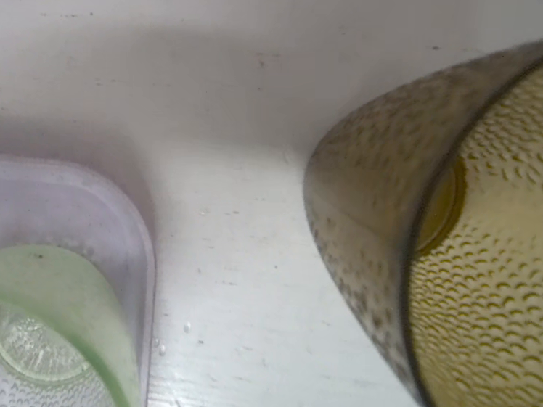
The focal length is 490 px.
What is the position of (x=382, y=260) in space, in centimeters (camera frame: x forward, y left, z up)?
(9.0, -1.7, -0.8)

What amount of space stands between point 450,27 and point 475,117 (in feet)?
0.361

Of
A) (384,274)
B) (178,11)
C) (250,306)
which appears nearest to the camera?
(384,274)

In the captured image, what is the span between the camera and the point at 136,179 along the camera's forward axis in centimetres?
16.5

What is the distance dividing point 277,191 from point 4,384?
0.116 meters

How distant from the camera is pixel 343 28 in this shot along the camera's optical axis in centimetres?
17.3

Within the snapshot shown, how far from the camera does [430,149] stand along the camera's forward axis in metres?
0.087

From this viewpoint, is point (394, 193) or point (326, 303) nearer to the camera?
point (394, 193)

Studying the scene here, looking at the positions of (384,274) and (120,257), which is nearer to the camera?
(384,274)

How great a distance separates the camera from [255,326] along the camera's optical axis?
184 mm

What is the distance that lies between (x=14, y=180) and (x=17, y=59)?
0.128ft

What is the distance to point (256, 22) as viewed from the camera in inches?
6.53

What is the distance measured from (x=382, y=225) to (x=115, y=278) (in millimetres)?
105

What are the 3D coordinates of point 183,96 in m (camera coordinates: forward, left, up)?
(0.164, 0.030, 0.034)

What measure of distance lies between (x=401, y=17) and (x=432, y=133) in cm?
10.0

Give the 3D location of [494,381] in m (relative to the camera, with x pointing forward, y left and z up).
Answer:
(0.131, -0.047, -0.037)

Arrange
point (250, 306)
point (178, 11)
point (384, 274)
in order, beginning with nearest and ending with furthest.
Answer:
point (384, 274) → point (178, 11) → point (250, 306)

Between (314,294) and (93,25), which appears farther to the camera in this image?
(314,294)

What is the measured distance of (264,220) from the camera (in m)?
0.178

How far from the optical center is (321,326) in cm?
18.9

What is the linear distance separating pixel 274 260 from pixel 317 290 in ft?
0.060

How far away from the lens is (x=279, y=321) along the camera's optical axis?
0.185 m

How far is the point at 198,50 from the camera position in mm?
163
